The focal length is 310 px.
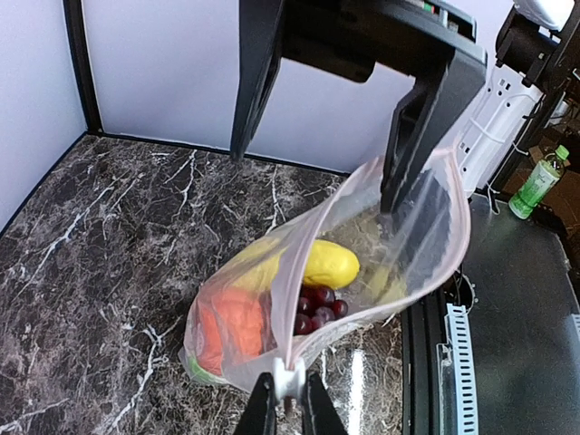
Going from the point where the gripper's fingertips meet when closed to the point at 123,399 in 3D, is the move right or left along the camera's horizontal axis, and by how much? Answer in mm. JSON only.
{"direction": "left", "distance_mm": 196}

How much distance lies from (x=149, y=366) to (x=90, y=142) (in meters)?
0.53

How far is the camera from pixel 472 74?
0.11 metres

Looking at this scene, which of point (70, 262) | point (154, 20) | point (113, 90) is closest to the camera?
point (70, 262)

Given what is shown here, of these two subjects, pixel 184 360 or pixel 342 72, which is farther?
pixel 184 360

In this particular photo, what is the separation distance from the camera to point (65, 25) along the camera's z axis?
1.528 feet

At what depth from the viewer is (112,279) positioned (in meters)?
0.41

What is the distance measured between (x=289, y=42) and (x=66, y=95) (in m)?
0.66

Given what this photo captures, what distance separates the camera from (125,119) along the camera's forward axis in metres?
0.67

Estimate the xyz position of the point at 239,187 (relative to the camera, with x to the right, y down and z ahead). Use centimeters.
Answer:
(-7.9, -5.8, 56.7)

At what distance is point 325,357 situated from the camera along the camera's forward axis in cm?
37.8

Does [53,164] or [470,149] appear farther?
[53,164]

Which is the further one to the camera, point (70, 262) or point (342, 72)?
point (70, 262)

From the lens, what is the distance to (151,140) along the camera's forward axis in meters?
0.63

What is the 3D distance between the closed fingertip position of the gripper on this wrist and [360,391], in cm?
32.2

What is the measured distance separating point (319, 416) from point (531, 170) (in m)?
0.83

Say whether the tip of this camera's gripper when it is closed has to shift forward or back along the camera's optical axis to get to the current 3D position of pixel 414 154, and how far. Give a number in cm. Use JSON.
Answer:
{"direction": "forward", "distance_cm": 2.9}

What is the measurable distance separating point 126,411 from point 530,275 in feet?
2.49

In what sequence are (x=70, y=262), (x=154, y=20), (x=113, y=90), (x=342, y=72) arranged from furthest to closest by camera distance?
(x=113, y=90), (x=154, y=20), (x=70, y=262), (x=342, y=72)

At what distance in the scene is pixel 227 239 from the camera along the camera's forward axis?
485 mm

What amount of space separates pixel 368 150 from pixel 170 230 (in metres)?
0.45

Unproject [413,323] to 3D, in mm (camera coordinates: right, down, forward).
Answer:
(197, 156, 421)

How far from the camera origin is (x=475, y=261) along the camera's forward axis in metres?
0.51

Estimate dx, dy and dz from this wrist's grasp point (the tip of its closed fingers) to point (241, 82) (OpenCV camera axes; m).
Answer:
(-0.019, -0.108, 0.023)

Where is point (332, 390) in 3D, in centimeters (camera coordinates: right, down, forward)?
(6.3, 21.5, 34.8)

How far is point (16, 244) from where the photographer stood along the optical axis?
40.7 cm

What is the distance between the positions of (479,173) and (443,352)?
0.864 ft
